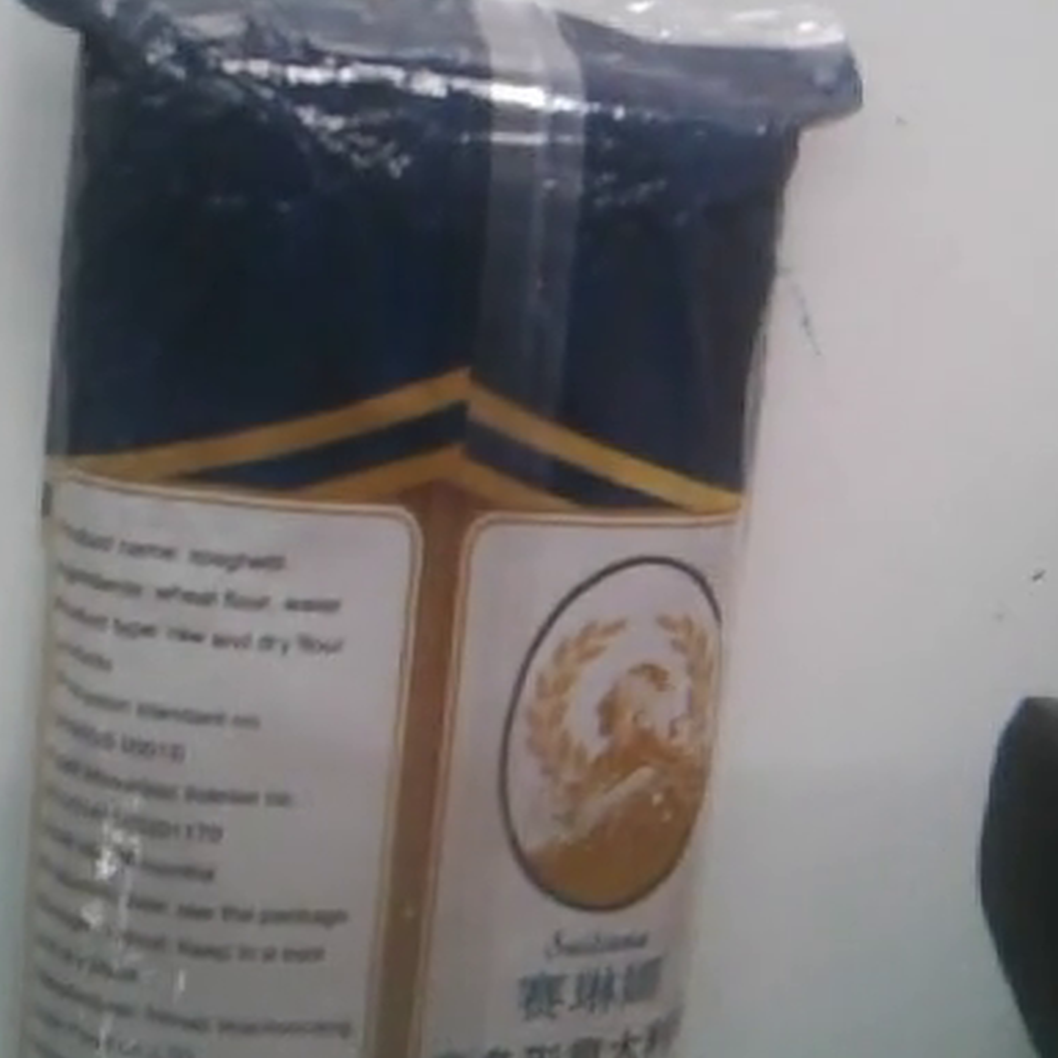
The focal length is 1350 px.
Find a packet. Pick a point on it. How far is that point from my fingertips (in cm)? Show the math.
Where the fingertips would meet: pixel (451, 799), depth ≈ 12.0 cm
Packet: pixel (406, 527), depth ≈ 14.5 cm
Forward = object depth - fingertip depth = 14.5 - 12.0 = 2.5 cm
Right of the fingertips ≈ -0.5 cm
Down from the fingertips ≈ -2.2 cm
Distance = sqrt(forward^2 + right^2 + down^2) = sqrt(2.5^2 + (-0.5)^2 + (-2.2)^2) = 3.4 cm
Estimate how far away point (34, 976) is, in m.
0.163
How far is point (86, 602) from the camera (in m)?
0.150
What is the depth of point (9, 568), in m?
0.172
